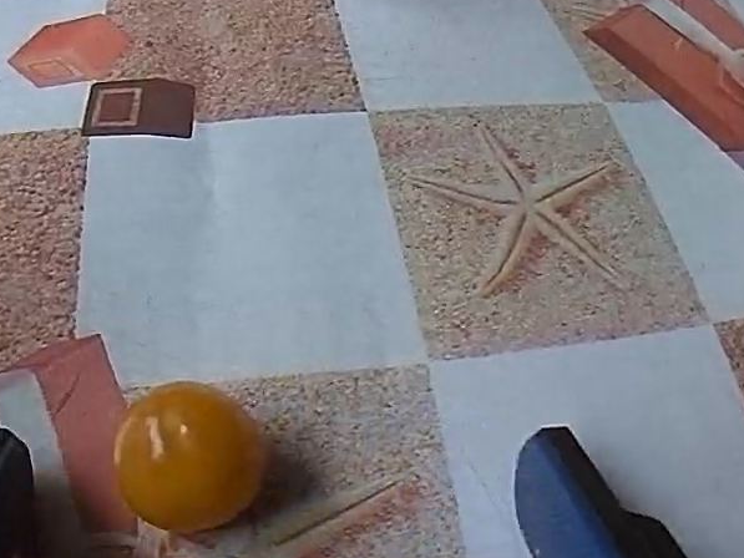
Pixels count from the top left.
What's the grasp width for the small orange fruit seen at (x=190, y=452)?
~22 mm

